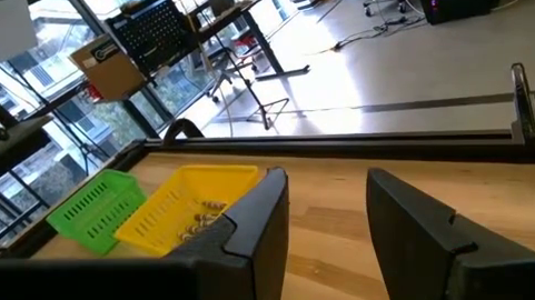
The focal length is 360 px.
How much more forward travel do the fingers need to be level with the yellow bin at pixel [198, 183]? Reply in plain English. Approx. 29.9 cm.
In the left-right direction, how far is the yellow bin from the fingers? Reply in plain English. About 13.7 cm to the left, I think.
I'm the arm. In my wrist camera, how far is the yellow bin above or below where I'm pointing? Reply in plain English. You need 17.5 cm down.
